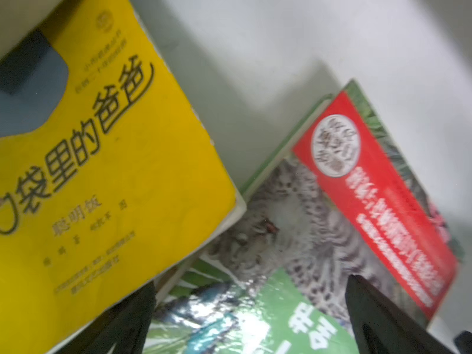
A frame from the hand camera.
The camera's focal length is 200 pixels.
- fingers to the yellow book @ (94, 184) how far
- 84 millimetres
